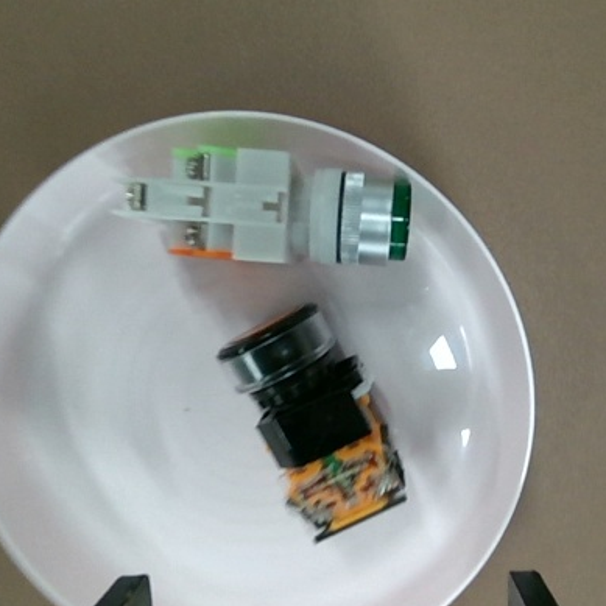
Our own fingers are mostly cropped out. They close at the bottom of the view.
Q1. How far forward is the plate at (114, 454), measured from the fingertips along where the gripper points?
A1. Roughly 51 mm

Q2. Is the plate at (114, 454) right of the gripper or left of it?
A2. Left

